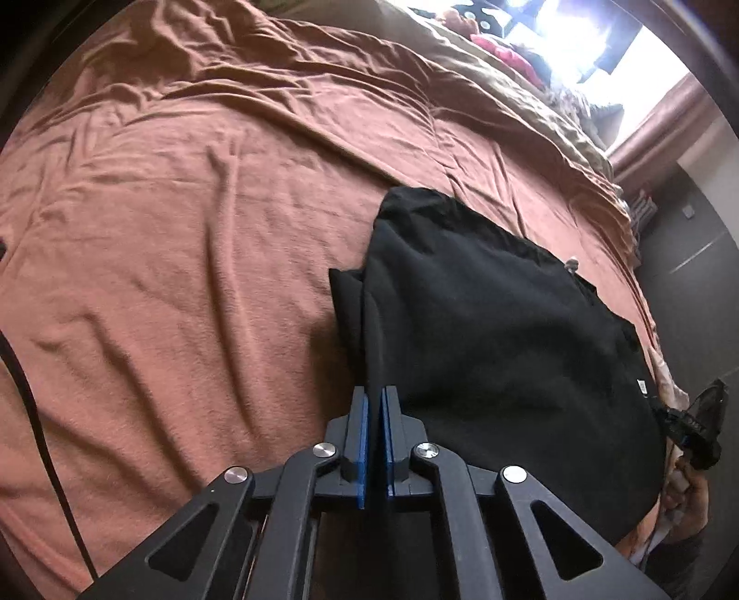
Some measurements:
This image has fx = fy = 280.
Operator: Compute the depth of the spot at pixel (x=563, y=355) in camera coordinates. Measure in inches. Leave out the unit.
Robot: 7.4
Operator: Camera-to-spot at pixel (x=500, y=289) range (inches)? Leave out the unit.
Robot: 7.4
Operator: Could you estimate how much farther the spot at pixel (x=262, y=160) is from the camera than the spot at pixel (x=170, y=214) (inches)? Leave out the unit.
Robot: 2.1
Operator: What is the direct line distance between the spot at pixel (x=297, y=253) and the spot at pixel (x=290, y=283) (inches)? Leave out the unit.
Robot: 0.9
Operator: Could you estimate how far the spot at pixel (x=610, y=265) is from the camera (inches)? Leave out the unit.
Robot: 20.0
Operator: Next, the distance between the spot at pixel (x=170, y=214) and the spot at pixel (x=563, y=355). Measure in inches. Leave out the unit.
Robot: 12.0
Operator: is the camera less than 4 inches away from the spot at pixel (x=290, y=283)
Robot: Nope
